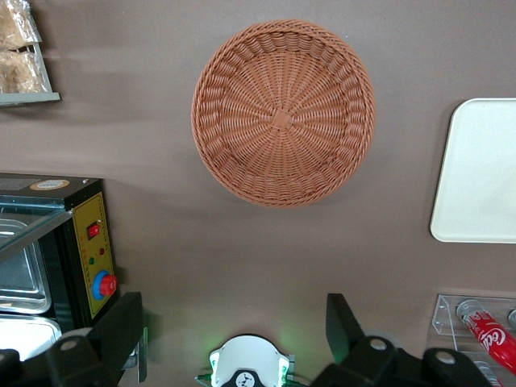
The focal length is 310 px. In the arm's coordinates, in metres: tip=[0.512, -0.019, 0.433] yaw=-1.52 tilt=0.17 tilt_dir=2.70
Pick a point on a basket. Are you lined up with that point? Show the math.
Basket: pixel (282, 112)
Spot straight below the gripper: (271, 152)
Offset right in the image ≈ 0.021 m
Offset up in the image ≈ 0.070 m
Image right, in the arm's axes = (cos(yaw), sin(yaw)) = (cos(-1.52), sin(-1.52)) = (0.051, -0.999)
Image up, in the arm's axes = (-sin(yaw), cos(yaw)) = (0.999, 0.051)
Move = offset right × image right + offset up × image up = 0.021 × (0.051, -0.999) + 0.070 × (0.999, 0.051) = (0.071, -0.017) m
Goal = tip + move = (0.512, -0.019) + (0.071, -0.017) = (0.583, -0.036) m
Distance to move = √(0.071² + (-0.017)²) = 0.073 m
Lined up (within 0.02 m)? 0.073 ≥ 0.02, so no
